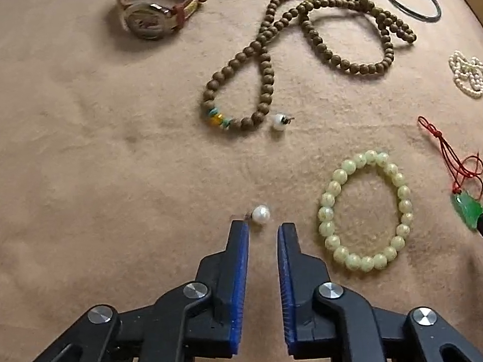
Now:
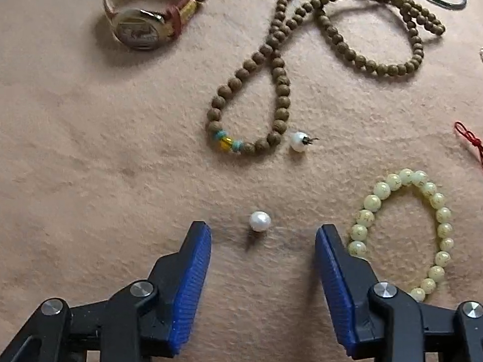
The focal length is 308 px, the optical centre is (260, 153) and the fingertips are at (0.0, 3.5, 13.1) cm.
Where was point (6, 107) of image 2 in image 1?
[19, 79]
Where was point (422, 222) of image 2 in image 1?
[385, 197]
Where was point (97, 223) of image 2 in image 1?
[100, 181]
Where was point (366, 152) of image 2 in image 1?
[336, 134]
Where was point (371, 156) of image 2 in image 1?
[340, 138]
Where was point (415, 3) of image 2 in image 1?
[391, 14]
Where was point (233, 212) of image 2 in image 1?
[220, 175]
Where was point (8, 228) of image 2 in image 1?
[14, 185]
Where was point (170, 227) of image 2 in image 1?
[164, 185]
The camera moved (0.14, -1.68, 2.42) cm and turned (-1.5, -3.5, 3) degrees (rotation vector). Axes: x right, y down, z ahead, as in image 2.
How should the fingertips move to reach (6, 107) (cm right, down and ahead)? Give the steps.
In image 1: (19, 79)
Lens distortion: too large to triangulate
Depth ≈ 13.7 cm
Right of the camera ≈ -15.3 cm
Down from the camera ≈ -2.7 cm
Offset = (right, down, depth) - fingertips = (-15.3, -2.7, 13.7) - (0.0, 3.5, 13.1) = (-15.3, -6.2, 0.6) cm
Would the fingertips close on that exact spot? no
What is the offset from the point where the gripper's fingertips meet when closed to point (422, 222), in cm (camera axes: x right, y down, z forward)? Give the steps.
In image 1: (385, 197)
Lens distortion: too large to triangulate
Depth ≈ 13.0 cm
Right of the camera ≈ 7.8 cm
Down from the camera ≈ 3.4 cm
Offset = (right, down, depth) - fingertips = (7.8, 3.4, 13.0) - (0.0, 3.5, 13.1) = (7.8, -0.1, -0.1) cm
Would the fingertips close on that exact spot? no
